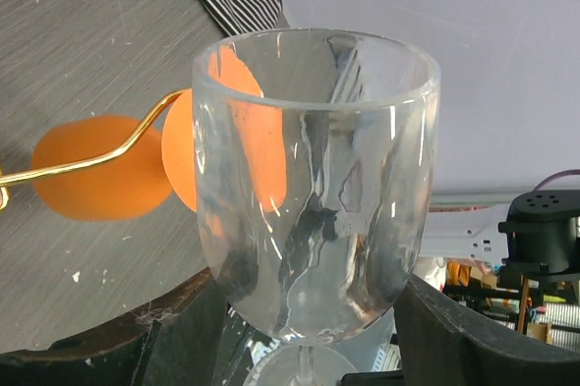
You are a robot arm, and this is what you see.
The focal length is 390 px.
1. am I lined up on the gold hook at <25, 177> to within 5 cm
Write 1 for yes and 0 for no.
0
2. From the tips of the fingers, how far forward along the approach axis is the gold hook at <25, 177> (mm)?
24 mm.
